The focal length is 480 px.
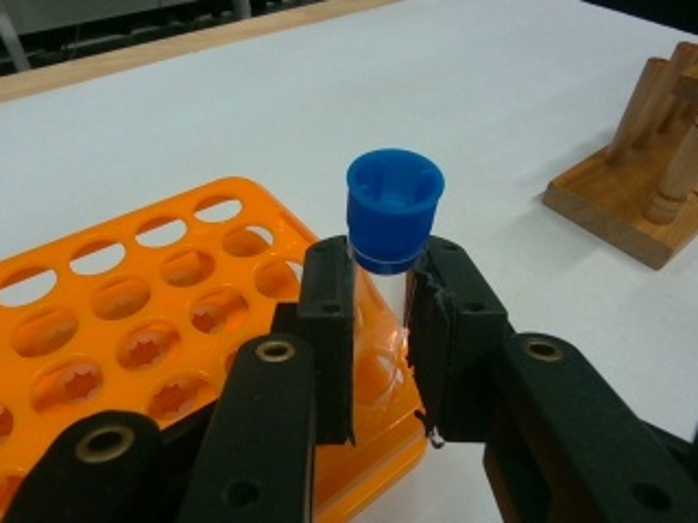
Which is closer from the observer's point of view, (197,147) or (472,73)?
(197,147)

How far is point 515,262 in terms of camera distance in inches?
9.12

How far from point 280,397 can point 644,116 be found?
0.278m

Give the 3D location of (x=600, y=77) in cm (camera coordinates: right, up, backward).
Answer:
(20.2, 14.8, -38.4)

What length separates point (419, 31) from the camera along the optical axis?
1.449 feet

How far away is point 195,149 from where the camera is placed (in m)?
0.292

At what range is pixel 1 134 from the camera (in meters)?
0.297

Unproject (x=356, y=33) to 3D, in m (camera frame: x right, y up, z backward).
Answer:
(0.007, 0.209, -0.434)

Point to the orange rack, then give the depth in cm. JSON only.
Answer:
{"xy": [92, 317], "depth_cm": 14.0}

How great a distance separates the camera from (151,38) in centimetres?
192.6

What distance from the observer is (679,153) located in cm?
21.4

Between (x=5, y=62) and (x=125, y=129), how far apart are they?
197.2 cm

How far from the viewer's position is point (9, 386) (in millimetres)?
123

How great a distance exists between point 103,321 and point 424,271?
0.336 ft

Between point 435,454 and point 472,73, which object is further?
point 472,73

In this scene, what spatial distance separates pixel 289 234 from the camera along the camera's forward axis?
0.556ft

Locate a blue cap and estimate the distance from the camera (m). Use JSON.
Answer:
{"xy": [395, 208], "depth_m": 0.067}

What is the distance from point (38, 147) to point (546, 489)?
331mm

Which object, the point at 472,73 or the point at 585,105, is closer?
the point at 585,105
